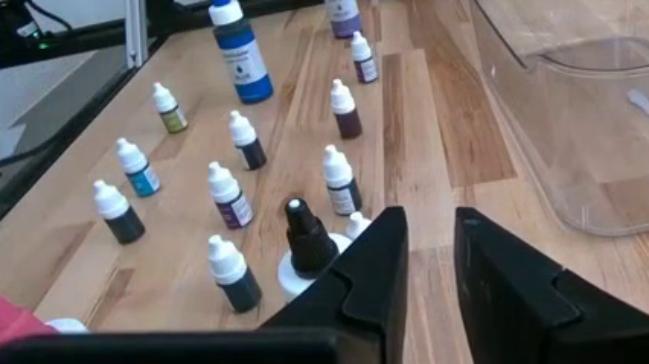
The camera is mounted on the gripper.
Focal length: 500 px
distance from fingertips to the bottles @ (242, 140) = 28.4 centimeters
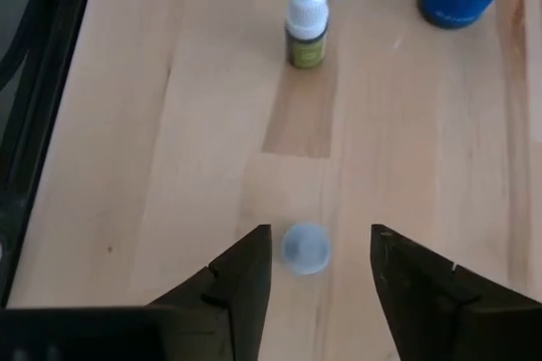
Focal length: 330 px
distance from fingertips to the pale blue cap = 2.8 centimeters
